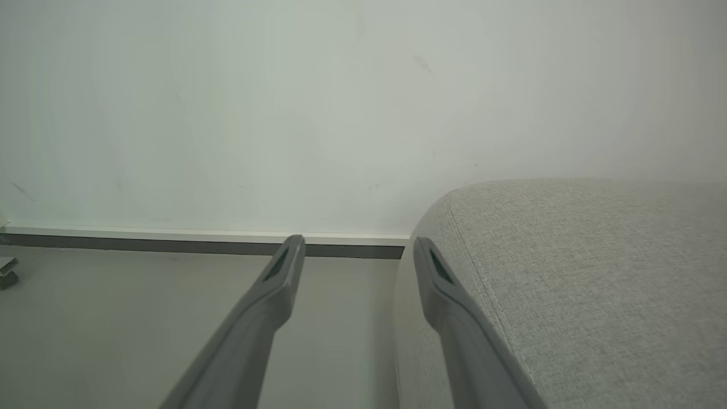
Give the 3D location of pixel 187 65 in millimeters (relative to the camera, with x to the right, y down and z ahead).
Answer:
(-293, -270, 454)

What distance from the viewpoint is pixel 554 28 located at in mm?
412

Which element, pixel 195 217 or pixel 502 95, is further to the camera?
pixel 195 217

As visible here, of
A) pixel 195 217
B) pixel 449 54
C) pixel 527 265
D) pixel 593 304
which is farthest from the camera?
pixel 195 217

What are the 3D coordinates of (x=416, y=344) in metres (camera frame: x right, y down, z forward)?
(0.051, 0.110, 0.254)

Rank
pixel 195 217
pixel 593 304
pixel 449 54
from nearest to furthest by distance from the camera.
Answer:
pixel 593 304 < pixel 449 54 < pixel 195 217

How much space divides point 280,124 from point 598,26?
54.7 centimetres

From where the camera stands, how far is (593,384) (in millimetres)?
133

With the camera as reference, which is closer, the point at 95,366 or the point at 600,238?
the point at 600,238

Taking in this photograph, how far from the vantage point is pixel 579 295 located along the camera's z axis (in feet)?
0.562

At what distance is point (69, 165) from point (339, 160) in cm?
58.0

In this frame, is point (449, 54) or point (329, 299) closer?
point (449, 54)

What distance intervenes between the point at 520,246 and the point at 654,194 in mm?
163

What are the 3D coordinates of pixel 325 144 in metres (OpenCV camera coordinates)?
(-0.070, -0.157, 0.530)

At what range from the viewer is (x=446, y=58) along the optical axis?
1.453 feet

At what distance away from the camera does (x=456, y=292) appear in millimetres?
81

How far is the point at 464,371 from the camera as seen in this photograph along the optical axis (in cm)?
6.3

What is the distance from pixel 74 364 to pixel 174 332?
0.165 metres

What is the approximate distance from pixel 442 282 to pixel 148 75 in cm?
61.1

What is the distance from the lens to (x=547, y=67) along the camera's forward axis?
1.462ft

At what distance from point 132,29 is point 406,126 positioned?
1.574 feet

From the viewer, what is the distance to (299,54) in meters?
0.444

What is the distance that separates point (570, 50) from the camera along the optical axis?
42.9 cm
